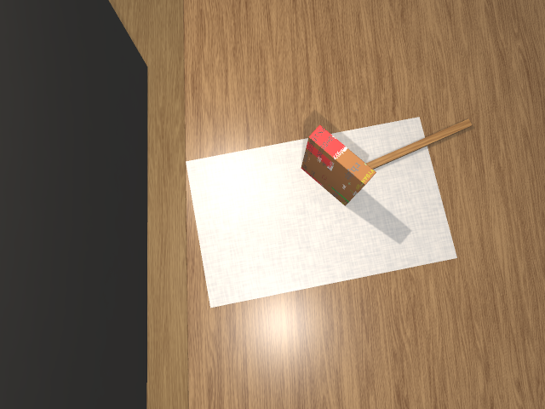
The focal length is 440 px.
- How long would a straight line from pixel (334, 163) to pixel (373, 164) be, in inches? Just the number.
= 6.6
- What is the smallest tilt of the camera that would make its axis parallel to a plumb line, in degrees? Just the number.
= 10
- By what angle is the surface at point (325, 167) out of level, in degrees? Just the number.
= 90
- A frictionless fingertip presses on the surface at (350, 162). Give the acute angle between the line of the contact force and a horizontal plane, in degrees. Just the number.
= 90
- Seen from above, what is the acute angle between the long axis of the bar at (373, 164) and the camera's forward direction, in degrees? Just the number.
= 67
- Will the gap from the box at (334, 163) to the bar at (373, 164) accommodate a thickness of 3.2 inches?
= no
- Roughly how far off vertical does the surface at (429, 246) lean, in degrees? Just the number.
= 90
